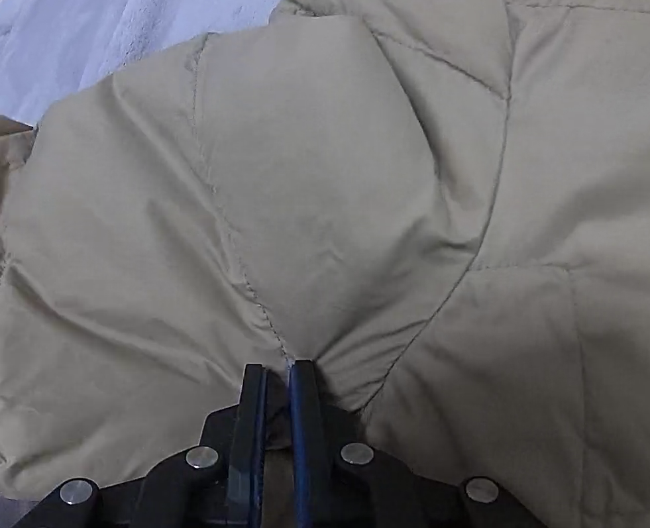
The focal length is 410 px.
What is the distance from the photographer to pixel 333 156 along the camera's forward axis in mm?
106

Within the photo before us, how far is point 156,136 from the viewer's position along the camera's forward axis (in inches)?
4.96

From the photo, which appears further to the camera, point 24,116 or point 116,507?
point 24,116

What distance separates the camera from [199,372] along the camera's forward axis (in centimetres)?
11.2

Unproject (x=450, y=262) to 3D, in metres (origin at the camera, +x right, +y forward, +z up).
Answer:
(0.031, 0.097, 0.001)

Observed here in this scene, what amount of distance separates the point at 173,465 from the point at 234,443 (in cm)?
1.4

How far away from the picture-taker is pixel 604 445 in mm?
69

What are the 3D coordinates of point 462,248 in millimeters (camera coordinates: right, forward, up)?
(34, 96, 4)

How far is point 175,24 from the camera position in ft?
0.569

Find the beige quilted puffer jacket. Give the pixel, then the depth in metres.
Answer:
(418,168), 0.101 metres

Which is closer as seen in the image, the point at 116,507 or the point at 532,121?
the point at 116,507

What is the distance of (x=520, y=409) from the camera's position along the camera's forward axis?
8.0 cm

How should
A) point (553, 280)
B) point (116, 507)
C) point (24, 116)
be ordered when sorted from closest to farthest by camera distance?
point (116, 507)
point (553, 280)
point (24, 116)

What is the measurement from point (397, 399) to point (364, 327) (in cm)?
2.1

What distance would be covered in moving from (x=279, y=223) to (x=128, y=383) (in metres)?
0.071

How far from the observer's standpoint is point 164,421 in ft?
0.359

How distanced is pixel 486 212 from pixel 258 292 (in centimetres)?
6.4

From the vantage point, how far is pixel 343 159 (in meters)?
0.105
